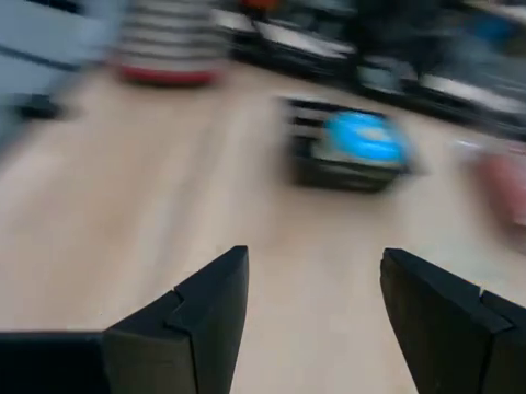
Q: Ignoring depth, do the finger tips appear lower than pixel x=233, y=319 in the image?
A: no
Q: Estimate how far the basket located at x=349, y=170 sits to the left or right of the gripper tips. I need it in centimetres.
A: right by 6.4 centimetres
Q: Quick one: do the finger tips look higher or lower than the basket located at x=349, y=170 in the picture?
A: lower
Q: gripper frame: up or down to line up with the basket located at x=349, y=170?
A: down
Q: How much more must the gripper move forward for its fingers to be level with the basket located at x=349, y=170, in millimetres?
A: 273 millimetres
